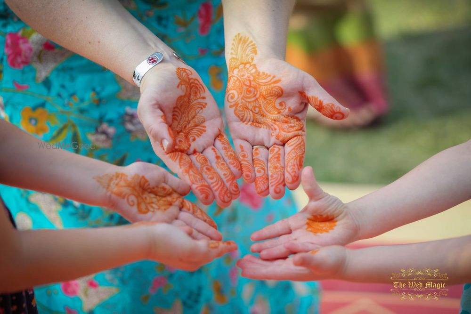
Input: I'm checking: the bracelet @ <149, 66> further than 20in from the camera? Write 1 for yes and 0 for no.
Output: 1
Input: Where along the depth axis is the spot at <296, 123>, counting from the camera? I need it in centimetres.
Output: About 84.4cm
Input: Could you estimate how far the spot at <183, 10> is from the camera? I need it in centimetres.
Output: About 83.8cm
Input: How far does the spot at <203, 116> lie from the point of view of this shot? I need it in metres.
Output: About 0.840m
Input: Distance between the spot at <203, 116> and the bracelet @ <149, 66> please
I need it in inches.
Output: About 3.4in
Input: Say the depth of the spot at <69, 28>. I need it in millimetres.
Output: About 787mm
